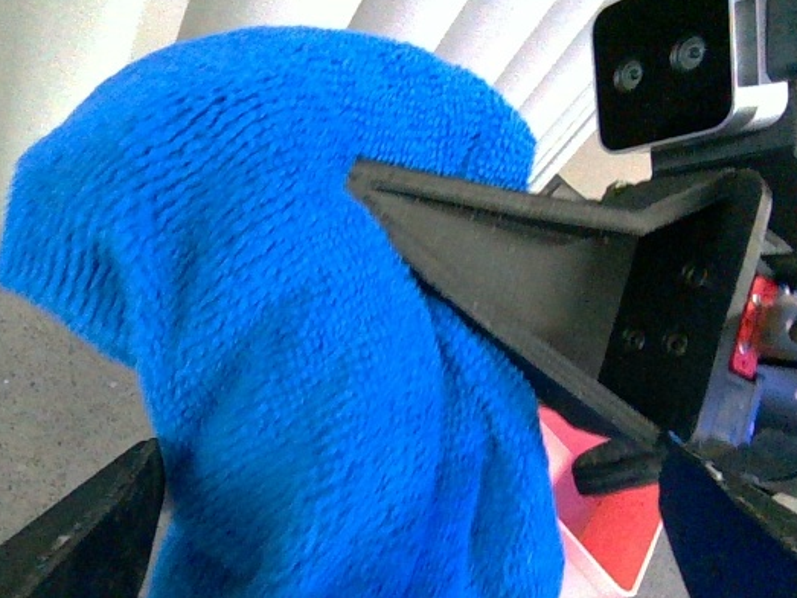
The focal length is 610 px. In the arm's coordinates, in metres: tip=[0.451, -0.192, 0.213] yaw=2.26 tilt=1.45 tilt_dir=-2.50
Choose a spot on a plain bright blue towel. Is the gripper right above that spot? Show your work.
Plain bright blue towel: at (360, 545)
Going straight down, the gripper lands at: (404, 468)
Error right in the image ~ -0.005 m
Error up in the image ~ -0.013 m
Image right, in the arm's axes = (cos(yaw), sin(yaw)) = (cos(2.26), sin(2.26)) = (-0.636, 0.772)
Image up, in the arm's axes = (-sin(yaw), cos(yaw)) = (-0.772, -0.636)
Move = error right * image right + error up * image up = -0.005 * (-0.636, 0.772) + (-0.013) * (-0.772, -0.636) = (0.013, 0.004) m
Goal = tip + move = (0.451, -0.192) + (0.013, 0.004) = (0.464, -0.188) m
Distance to move = sqrt(0.013**2 + 0.004**2) = 0.014 m
Lined up (within 0.02 m)? 0.014 < 0.02, so yes
